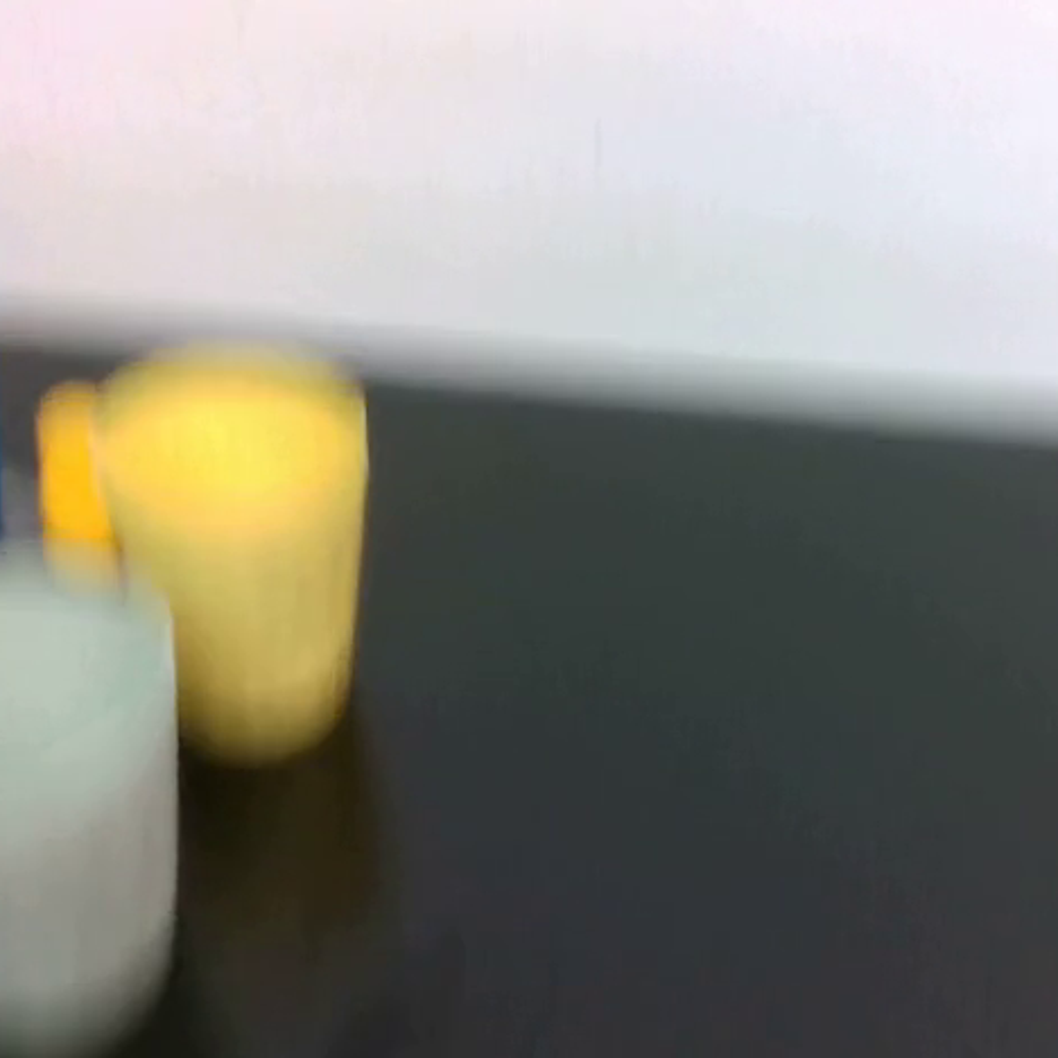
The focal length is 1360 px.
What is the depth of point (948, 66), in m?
0.627
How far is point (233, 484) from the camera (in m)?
0.501
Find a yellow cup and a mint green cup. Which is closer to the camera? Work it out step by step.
Yellow cup: pixel (229, 448), depth: about 50.1 cm
Mint green cup: pixel (73, 679), depth: about 40.3 cm
Comparison: 40.3 < 50.1
Answer: mint green cup
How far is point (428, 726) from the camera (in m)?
0.483
